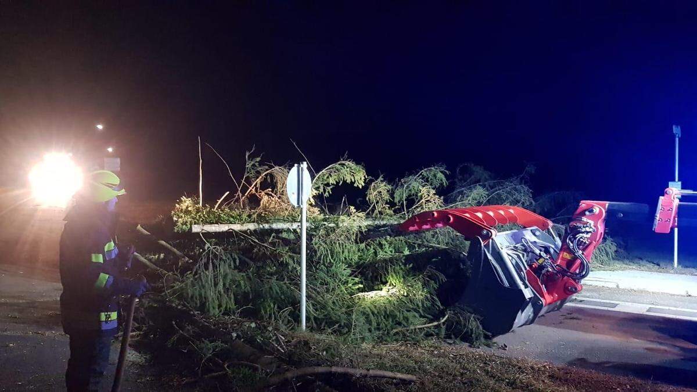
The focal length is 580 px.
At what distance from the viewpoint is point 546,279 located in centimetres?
743

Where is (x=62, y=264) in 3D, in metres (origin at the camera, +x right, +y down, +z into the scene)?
(-1.98, 0.47, 3.98)

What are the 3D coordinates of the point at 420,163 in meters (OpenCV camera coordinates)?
(3.44, -1.55, 27.39)

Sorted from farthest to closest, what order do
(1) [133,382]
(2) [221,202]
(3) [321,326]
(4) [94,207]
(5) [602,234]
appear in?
(2) [221,202]
(5) [602,234]
(3) [321,326]
(1) [133,382]
(4) [94,207]

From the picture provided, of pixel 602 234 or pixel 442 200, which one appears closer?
pixel 602 234

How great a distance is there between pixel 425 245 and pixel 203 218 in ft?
11.1

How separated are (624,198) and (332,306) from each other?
19405mm

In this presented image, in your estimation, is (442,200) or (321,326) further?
(442,200)

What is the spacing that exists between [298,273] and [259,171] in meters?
2.82

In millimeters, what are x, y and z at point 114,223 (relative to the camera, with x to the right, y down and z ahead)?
(-1684, 200, 4141)

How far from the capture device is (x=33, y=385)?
16.8 feet

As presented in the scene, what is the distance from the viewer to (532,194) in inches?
643

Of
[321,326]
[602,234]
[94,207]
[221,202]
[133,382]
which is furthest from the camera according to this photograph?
[221,202]

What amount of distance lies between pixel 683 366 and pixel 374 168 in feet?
66.4

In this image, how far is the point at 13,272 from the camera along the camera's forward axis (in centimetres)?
1102

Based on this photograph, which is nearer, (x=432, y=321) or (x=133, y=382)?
(x=133, y=382)

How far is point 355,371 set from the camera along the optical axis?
15.8 ft

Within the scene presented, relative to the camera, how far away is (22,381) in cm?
521

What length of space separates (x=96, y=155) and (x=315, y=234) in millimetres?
14347

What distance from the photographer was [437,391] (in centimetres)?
479

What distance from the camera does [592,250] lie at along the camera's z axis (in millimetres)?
8008

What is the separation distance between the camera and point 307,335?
595 cm

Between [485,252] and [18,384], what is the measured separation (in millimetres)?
5136
